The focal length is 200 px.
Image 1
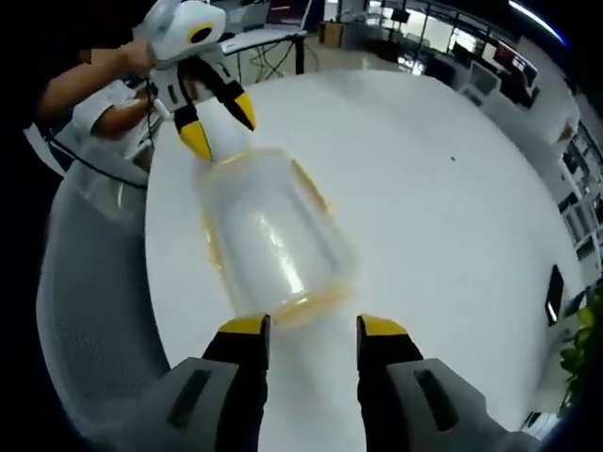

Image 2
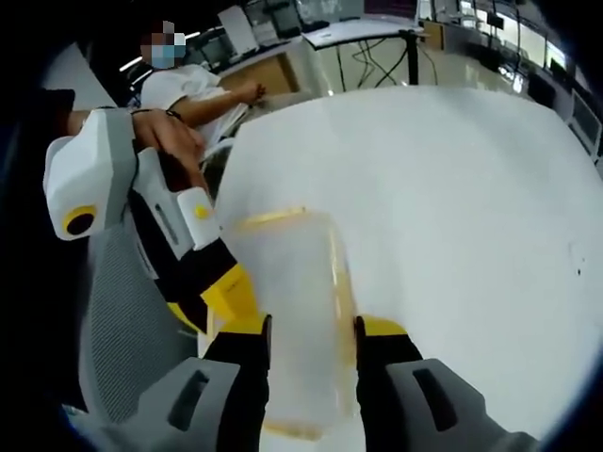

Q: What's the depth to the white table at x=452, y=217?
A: About 7.3 inches
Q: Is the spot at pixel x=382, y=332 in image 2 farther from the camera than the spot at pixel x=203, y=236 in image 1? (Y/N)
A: N
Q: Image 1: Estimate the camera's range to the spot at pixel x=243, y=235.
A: About 9.4 inches
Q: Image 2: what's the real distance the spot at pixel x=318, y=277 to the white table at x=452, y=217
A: About 6.6 inches
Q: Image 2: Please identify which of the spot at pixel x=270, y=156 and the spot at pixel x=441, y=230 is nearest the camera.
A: The spot at pixel x=441, y=230
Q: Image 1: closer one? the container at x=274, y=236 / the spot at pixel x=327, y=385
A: The spot at pixel x=327, y=385
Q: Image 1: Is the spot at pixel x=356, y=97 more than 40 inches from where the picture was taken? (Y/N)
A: N
